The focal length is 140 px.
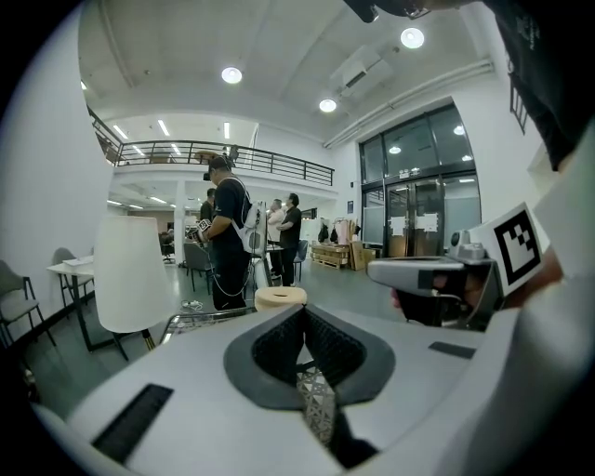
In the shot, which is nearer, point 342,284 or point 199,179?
point 342,284

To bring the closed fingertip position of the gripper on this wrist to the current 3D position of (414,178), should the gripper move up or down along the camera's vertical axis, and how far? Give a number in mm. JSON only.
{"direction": "up", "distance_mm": 1651}

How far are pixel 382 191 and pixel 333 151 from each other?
290.3cm

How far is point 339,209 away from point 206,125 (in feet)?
21.619

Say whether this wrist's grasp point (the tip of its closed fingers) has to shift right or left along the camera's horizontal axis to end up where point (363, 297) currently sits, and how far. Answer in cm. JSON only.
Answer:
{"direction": "right", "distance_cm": 98.8}

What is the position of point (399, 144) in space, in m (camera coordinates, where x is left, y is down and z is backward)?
(-3.084, -2.898, -3.355)

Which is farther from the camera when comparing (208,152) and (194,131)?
(194,131)

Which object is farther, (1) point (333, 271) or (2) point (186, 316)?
(1) point (333, 271)

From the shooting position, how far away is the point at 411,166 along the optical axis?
10.284 feet

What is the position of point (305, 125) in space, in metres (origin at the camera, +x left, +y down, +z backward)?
(-0.207, -4.324, -4.595)

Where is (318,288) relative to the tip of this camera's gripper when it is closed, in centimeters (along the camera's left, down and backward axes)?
(-31.7, 85.2, -227.8)

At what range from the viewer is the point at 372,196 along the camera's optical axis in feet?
14.620

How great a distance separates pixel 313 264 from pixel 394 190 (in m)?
3.323

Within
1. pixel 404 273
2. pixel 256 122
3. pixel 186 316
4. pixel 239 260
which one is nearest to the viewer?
pixel 404 273

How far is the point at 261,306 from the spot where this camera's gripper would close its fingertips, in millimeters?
495

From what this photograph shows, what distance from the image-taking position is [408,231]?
330.5 centimetres

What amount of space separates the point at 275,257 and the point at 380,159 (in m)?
4.594

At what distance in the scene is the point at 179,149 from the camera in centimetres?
324.3

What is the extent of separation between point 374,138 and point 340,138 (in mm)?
1243

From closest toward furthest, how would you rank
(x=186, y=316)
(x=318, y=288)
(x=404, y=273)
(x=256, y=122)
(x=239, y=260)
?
(x=404, y=273) → (x=186, y=316) → (x=239, y=260) → (x=318, y=288) → (x=256, y=122)

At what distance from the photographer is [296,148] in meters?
4.819

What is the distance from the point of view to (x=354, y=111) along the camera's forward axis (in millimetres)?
3727

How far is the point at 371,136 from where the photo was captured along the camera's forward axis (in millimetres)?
4019

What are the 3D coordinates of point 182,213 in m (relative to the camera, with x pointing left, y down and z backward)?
(3.083, -0.638, -3.041)

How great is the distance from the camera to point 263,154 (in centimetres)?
436.1

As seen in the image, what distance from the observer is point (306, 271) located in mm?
3395

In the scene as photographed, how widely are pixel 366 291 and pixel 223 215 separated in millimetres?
2439
